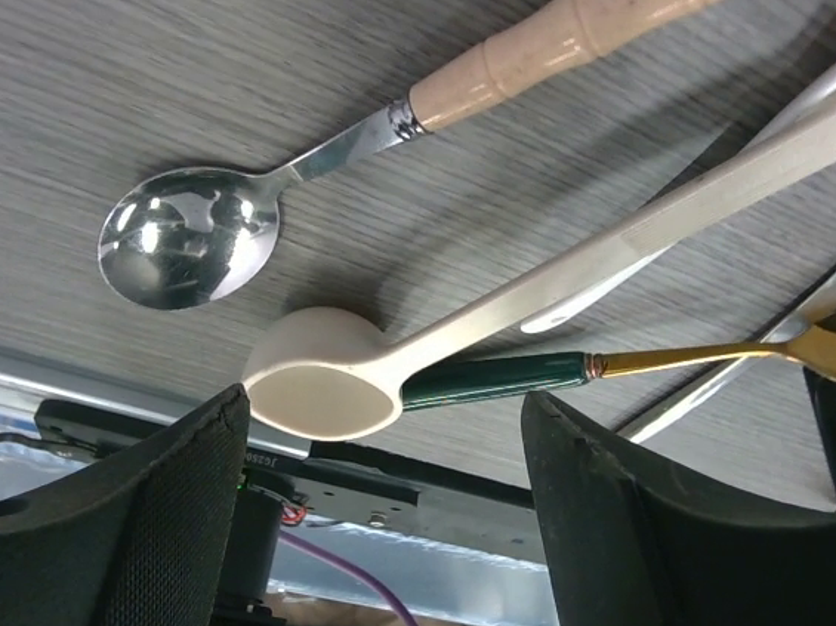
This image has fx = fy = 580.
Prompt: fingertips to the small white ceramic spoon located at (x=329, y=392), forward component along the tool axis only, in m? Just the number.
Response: 0.016

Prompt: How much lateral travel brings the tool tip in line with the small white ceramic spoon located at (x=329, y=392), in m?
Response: 0.019 to the left

